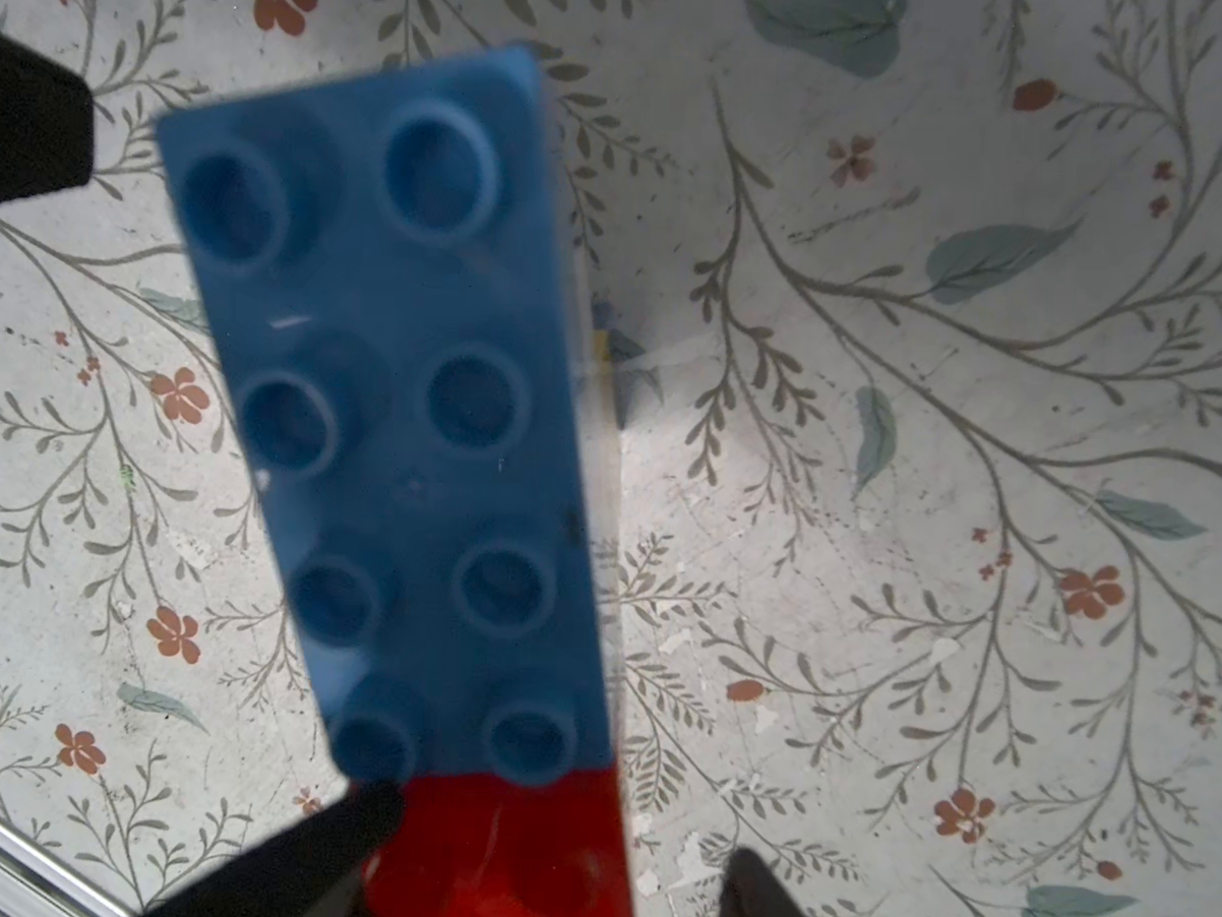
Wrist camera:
The real-world width of the blue brick seen at 417,406 is close to 0.029 metres.
The longest measurement of the blue brick seen at 417,406 is around 0.062 metres.
Between the blue brick seen at 417,406 and the red brick seen at 511,893, the nearer to the camera turns out to be the blue brick.
